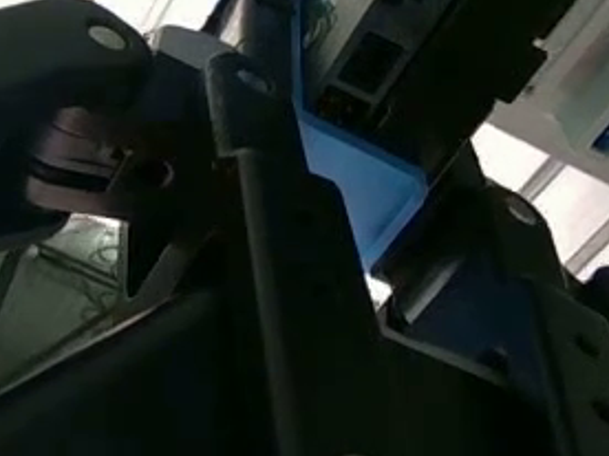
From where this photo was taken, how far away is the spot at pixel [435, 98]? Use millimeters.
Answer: 122 millimeters
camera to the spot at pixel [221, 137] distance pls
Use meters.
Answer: 0.100 meters
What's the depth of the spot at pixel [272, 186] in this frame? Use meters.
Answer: 0.092 meters
